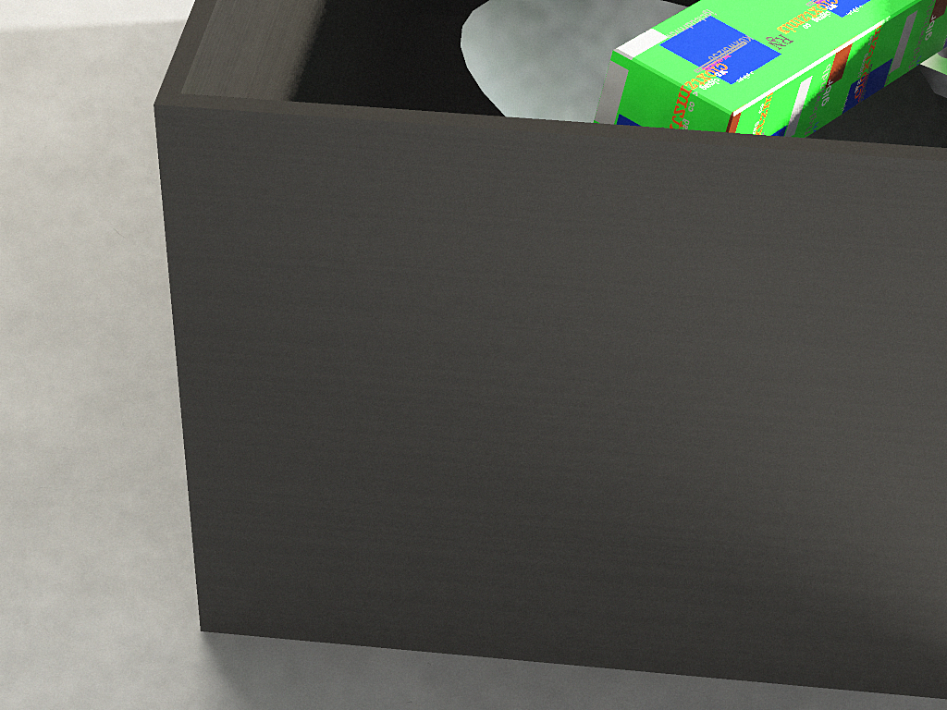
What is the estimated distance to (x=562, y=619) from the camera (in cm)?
129.3

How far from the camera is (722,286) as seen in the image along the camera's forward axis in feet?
3.924

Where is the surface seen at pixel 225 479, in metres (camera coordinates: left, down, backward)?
(0.083, 0.042, -1.278)

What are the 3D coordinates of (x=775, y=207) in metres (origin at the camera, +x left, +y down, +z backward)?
(-0.093, -0.045, -1.174)

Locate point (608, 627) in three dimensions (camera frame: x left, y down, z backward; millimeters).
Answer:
(-46, 92, -1292)

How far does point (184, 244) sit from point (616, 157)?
0.480 feet

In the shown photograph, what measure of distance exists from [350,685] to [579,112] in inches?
11.27

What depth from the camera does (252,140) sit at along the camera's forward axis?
119.0cm

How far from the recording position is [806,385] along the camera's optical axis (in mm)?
1215

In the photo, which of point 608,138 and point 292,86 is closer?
point 608,138

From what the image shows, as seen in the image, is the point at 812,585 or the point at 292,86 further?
the point at 292,86

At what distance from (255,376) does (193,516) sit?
0.067m

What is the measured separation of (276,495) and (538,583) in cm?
9.3

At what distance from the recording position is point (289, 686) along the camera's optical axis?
130.0 centimetres

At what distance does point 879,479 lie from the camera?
4.048 ft

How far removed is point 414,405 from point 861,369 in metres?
0.147

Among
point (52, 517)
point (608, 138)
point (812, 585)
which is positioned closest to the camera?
point (608, 138)

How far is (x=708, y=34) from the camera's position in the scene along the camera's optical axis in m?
1.232

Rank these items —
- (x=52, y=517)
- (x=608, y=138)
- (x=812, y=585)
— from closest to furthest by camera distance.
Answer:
1. (x=608, y=138)
2. (x=812, y=585)
3. (x=52, y=517)

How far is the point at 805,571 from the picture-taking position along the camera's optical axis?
126.3 centimetres

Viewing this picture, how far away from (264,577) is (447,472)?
0.084 m

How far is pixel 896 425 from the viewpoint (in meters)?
1.219

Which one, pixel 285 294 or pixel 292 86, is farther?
pixel 292 86
